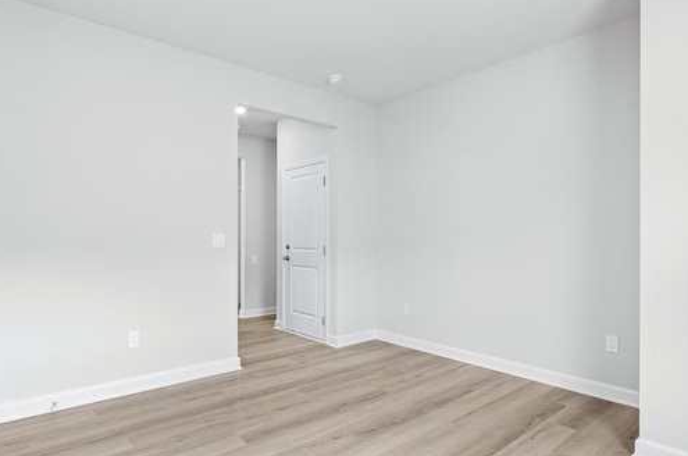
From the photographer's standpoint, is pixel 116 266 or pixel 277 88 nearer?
pixel 116 266

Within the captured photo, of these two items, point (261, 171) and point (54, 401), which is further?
point (261, 171)

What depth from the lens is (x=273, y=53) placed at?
361 cm

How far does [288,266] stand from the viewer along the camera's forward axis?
5.37 m

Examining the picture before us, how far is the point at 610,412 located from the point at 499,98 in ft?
8.55

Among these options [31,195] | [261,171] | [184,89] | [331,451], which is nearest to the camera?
[331,451]

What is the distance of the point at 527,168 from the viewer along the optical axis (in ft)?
12.1

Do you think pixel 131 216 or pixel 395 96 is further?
pixel 395 96

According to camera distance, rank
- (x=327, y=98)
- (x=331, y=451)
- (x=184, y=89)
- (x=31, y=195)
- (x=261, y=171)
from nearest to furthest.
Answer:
(x=331, y=451)
(x=31, y=195)
(x=184, y=89)
(x=327, y=98)
(x=261, y=171)

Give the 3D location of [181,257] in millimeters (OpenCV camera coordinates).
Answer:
(-1339, 248, 3446)

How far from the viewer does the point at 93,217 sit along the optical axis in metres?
3.02

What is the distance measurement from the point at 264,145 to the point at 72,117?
3.74m

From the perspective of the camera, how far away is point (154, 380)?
3.25 m

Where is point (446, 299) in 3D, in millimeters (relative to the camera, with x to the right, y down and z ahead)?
(1008, 711, 4244)

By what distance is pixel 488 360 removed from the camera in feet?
12.7

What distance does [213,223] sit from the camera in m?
3.64

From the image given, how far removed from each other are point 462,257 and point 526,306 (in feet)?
2.40

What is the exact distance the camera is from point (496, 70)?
3.90 meters

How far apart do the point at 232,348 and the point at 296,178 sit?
2.29m

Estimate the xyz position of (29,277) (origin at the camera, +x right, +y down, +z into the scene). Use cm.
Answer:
(-209, 33, 274)

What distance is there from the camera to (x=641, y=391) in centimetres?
234

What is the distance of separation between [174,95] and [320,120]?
1532 mm

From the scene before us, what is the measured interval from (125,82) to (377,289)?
10.7ft
